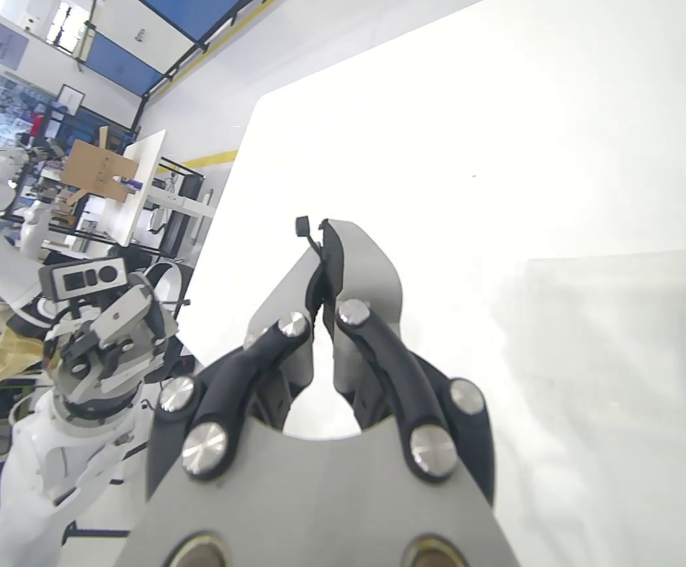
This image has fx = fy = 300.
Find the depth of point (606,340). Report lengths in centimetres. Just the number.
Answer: 21.3
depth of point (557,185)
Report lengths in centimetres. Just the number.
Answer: 23.9
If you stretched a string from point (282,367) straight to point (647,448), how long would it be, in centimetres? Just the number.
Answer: 24.4
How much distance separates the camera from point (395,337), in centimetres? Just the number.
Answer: 8.6
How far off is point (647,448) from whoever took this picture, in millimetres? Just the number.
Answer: 195
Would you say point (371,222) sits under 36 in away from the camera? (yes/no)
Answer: yes
